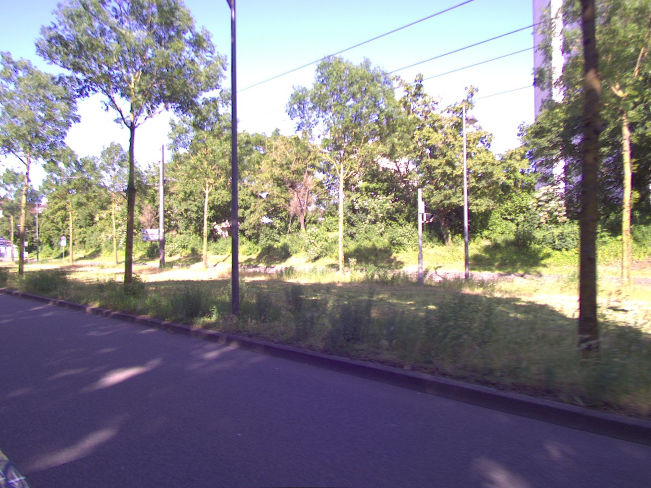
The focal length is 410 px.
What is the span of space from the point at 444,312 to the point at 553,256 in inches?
661

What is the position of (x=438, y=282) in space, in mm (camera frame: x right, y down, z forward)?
(4153, 1388, 15251)

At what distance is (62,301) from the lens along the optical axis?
10.6 m

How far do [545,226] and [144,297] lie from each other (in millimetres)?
21504

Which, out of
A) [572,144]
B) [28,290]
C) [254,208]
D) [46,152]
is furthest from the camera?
[254,208]

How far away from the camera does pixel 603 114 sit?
4251mm

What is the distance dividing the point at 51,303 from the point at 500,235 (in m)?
23.1

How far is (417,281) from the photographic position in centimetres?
1486

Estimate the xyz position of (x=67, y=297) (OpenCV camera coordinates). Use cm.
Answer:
(-703, 141, 1075)

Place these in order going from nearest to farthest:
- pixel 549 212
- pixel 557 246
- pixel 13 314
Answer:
pixel 13 314 < pixel 557 246 < pixel 549 212

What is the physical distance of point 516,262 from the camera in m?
22.6

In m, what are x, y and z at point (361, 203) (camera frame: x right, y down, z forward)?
(2.72, -3.07, 31.61)

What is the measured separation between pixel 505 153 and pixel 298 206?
1617 centimetres

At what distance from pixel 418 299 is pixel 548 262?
14.5 meters

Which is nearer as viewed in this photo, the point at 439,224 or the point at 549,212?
the point at 549,212

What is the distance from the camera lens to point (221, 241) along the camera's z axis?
41.1 meters

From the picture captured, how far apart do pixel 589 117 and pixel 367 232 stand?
85.6 ft

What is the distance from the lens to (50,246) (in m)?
73.3

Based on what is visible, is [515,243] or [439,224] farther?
[439,224]

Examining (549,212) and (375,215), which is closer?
(549,212)

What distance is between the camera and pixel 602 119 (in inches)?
167

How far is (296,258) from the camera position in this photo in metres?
33.0

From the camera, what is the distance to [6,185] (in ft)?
140
